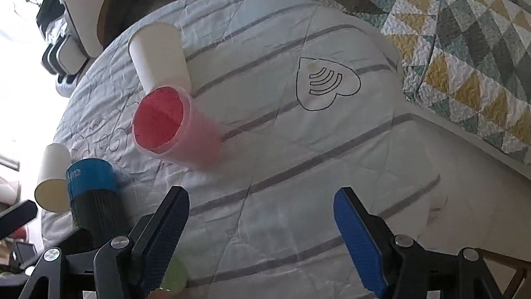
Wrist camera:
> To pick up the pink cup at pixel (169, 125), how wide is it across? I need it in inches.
About 2.1 in
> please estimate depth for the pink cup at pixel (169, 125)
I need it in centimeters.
About 24.9 cm
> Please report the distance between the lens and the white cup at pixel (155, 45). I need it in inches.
About 10.4 in
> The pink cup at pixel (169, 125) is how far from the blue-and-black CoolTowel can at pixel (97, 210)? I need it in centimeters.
About 11.7 cm
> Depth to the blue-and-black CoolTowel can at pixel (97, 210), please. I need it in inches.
About 8.3 in
